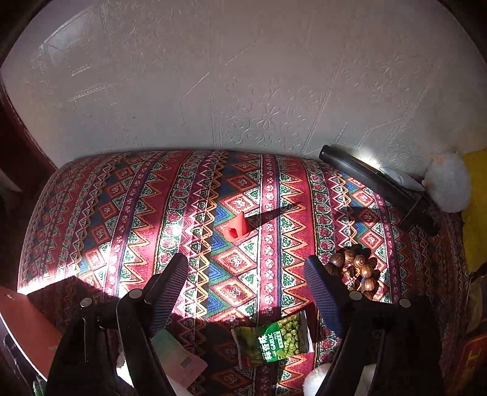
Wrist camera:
Input: What's the depth of the red cone at (237, 228) in this frame, in millimeters?
Output: 230 mm
Input: Between the patterned red cloth at (110, 219) and the red cone at (237, 228), what's the distance, in millimeters?
Output: 196 mm
Input: Tell me if the red cone at (237, 228) is wider than 10 mm.
Output: yes
Input: Camera distance of the patterned red cloth at (110, 219), in millimeters?
Output: 235 mm
